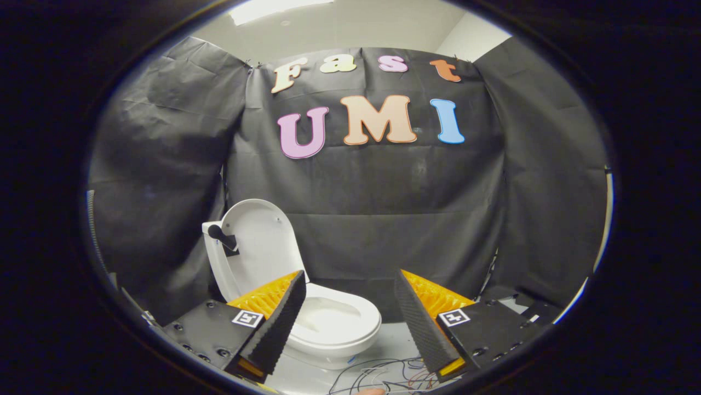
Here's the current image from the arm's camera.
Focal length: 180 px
**need distance the small white toilet at pixel (334, 323) to pixel (339, 126)
Reply in plain English.**
Close to 0.963 m.

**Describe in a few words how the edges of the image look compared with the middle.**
Black around a bright fisheye circle

**Depth comparison between the spot at pixel (220, 236) and the small white toilet at pixel (334, 323): which is farther? Reply in plain English.**
I'd go with the small white toilet.

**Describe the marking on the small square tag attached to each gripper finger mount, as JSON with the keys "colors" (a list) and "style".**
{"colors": ["black", "white"], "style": "blocky square fiducial marker"}

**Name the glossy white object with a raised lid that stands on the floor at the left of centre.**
It is a toilet.

